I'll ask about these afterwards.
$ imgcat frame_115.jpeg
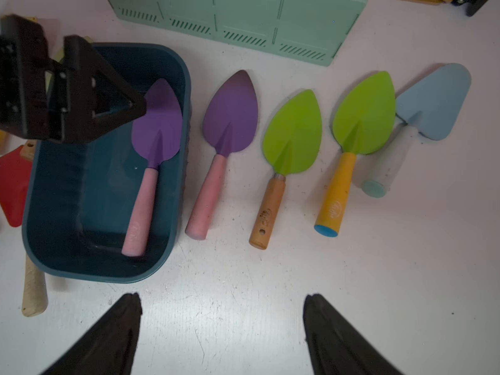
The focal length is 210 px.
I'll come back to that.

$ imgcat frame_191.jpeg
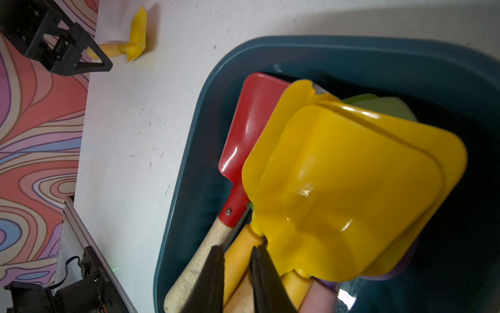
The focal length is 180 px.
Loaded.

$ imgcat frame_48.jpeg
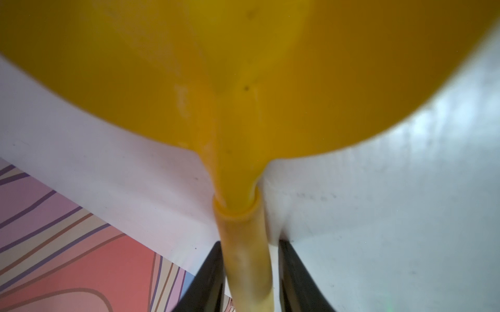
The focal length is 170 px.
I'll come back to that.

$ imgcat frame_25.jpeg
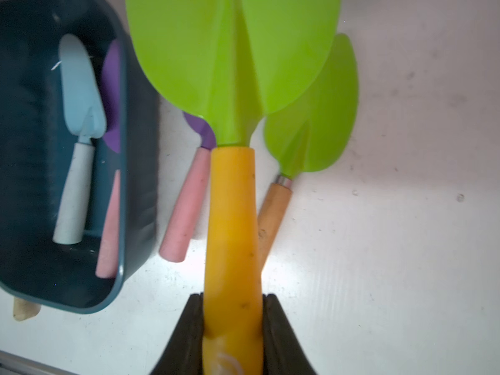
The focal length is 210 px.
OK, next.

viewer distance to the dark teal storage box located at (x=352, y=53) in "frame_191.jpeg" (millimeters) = 87
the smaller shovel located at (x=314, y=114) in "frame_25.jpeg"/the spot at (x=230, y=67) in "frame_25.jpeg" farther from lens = smaller shovel located at (x=314, y=114) in "frame_25.jpeg"
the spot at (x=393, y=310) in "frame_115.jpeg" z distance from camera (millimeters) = 277
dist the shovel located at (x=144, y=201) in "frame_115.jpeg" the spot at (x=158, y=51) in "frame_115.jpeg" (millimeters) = 168
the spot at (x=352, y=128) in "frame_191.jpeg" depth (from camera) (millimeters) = 87
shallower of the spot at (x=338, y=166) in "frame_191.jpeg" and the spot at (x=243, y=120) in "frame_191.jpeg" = spot at (x=338, y=166) in "frame_191.jpeg"
